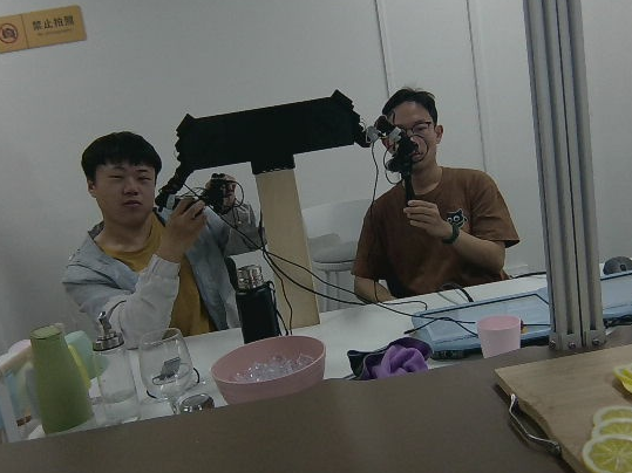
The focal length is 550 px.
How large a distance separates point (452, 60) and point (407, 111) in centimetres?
110.2

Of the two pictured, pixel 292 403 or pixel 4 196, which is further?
pixel 4 196

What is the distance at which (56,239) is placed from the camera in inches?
103.45

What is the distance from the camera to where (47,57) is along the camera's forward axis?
99.24 inches

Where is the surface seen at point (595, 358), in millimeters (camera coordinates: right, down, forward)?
(348, 153, 666)

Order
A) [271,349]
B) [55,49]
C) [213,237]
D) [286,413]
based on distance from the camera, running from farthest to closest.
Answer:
[55,49] > [213,237] > [271,349] > [286,413]

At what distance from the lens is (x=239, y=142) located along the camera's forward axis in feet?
4.280

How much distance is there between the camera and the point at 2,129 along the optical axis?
8.375 feet

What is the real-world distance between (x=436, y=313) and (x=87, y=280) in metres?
0.883

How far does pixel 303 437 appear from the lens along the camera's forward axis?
25.11 inches

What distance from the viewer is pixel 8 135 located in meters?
2.558

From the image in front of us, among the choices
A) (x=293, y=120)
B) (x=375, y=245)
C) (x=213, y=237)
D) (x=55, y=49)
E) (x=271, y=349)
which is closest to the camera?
(x=271, y=349)

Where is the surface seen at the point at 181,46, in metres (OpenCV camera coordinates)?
(-0.618, -0.874, 2.542)

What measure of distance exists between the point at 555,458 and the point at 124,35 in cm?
255.3

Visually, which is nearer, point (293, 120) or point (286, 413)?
point (286, 413)

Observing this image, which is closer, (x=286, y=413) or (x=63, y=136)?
(x=286, y=413)

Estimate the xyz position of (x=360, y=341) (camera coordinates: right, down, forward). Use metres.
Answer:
(0.099, 0.232, 1.199)

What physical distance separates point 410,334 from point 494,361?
17.16 inches

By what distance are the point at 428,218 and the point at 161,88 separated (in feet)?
5.165

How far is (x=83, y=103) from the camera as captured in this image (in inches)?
100.55

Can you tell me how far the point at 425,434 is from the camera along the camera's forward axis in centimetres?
59.7

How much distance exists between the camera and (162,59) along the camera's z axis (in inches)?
100.22

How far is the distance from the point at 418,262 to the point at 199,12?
159.4 cm
